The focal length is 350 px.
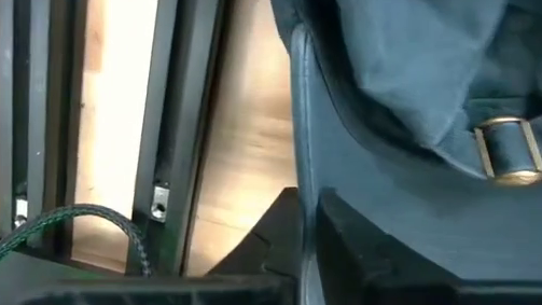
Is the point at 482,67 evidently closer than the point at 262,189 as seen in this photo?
Yes

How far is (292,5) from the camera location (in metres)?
0.100

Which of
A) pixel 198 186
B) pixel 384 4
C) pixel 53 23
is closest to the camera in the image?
pixel 384 4

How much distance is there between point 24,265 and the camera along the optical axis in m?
0.134

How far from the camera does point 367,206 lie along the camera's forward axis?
12.4cm

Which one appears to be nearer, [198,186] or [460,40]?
[460,40]

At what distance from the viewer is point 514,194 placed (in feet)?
0.399

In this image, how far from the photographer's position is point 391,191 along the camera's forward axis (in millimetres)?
123

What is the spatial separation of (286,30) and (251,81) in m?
0.024

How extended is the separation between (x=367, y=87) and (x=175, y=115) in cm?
6.5

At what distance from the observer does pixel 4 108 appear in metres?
0.121

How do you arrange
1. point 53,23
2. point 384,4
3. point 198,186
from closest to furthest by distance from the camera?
point 384,4 < point 53,23 < point 198,186

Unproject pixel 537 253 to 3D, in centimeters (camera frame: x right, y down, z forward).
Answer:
(9.8, 3.7, 12.7)

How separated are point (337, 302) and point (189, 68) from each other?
0.083 metres

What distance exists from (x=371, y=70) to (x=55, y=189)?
0.119m

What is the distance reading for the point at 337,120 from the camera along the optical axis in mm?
114

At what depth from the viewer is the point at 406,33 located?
0.096 m

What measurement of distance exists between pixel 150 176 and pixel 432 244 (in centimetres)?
10.6

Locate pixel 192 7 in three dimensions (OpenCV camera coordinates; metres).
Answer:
(-0.025, -0.046, 0.110)

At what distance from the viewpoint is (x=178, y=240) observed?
0.131 metres

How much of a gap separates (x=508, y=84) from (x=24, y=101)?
162 millimetres

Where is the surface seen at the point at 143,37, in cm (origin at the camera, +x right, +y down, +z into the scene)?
(-4.3, -3.9, 11.7)

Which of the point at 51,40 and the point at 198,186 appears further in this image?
the point at 198,186
